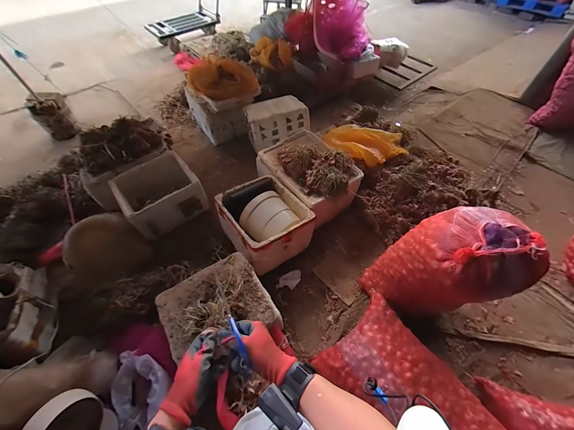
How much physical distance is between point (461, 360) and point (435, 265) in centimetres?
91.4

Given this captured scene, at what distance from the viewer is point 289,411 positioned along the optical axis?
1.234 ft

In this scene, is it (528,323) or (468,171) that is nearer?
(528,323)

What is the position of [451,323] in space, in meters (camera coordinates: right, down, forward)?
(0.964, 0.640, 1.465)

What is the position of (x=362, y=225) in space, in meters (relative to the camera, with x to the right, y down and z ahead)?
(0.525, 0.070, 1.729)

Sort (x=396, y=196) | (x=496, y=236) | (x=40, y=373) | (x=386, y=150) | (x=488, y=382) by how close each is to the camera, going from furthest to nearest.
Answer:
1. (x=386, y=150)
2. (x=396, y=196)
3. (x=488, y=382)
4. (x=40, y=373)
5. (x=496, y=236)

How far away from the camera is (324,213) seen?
1.528 metres

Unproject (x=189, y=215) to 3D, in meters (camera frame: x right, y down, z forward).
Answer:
(-0.679, 0.002, 1.729)

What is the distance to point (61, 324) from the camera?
1.259 metres

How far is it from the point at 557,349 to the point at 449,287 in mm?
1313

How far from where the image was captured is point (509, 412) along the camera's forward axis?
108.3 centimetres

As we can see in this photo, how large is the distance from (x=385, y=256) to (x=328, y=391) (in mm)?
1072

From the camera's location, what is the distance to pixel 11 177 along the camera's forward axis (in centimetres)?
192.3

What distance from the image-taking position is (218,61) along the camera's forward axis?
2220mm

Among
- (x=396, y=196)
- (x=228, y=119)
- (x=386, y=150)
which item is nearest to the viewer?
(x=396, y=196)

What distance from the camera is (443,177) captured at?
6.333 feet

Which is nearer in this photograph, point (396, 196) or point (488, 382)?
point (488, 382)

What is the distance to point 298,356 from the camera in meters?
1.315

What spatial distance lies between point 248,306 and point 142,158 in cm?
129.7

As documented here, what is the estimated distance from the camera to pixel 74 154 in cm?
181.2

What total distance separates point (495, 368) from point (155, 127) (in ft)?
9.099

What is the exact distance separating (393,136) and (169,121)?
85.23 inches
